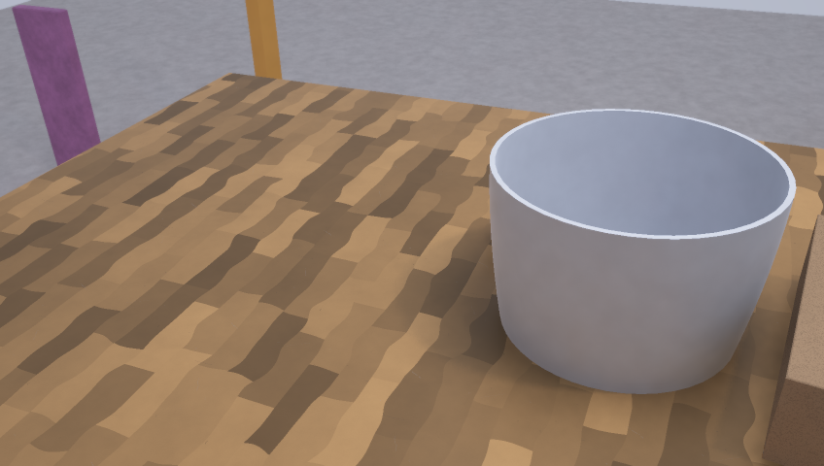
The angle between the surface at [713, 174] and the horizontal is 87 deg.
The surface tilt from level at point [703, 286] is 86 deg.
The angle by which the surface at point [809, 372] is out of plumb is 90 deg.
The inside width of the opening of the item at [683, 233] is 23.6 centimetres.
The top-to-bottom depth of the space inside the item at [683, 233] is 15.6 centimetres.
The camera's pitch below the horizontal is 31 deg.
